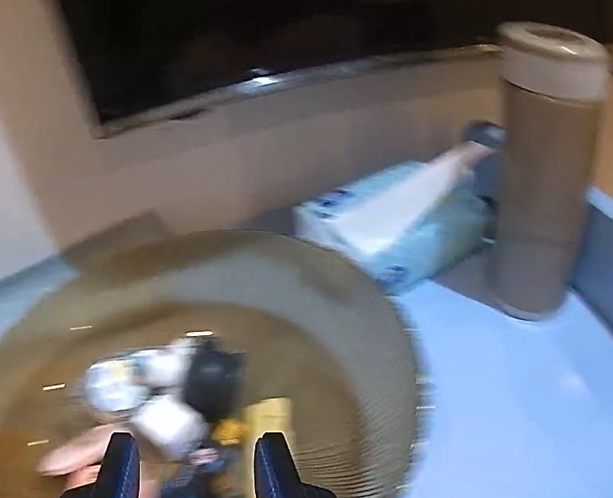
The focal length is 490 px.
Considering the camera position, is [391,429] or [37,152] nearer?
[391,429]

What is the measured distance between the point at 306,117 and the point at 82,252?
25.0 centimetres

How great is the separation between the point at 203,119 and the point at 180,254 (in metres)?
0.147

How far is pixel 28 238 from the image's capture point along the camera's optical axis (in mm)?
410

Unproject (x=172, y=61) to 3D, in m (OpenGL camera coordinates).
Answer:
(-0.078, 0.122, -0.287)

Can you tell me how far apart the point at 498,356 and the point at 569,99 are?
17.6 cm

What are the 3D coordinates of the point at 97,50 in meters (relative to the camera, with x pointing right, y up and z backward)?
(-0.121, 0.128, -0.266)

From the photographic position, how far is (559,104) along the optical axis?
9.86 inches

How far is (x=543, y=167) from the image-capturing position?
0.280 metres

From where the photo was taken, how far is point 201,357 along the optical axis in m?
0.289

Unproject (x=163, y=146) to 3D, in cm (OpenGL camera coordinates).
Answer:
(-12.3, 9.4, -41.9)

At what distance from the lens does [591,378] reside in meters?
0.297

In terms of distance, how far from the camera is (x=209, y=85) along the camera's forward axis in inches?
11.94

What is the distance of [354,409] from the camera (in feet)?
0.965

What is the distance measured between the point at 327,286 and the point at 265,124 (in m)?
0.192

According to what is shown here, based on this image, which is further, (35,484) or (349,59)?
(349,59)

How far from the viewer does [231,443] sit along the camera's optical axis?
0.882 ft

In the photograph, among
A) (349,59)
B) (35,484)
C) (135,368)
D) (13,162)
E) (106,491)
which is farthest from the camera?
(13,162)

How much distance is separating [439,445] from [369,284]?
10.5 centimetres

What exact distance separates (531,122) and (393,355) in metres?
0.162

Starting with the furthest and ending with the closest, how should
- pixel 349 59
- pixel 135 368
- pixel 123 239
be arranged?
pixel 123 239 > pixel 349 59 > pixel 135 368

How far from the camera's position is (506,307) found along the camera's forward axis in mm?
351
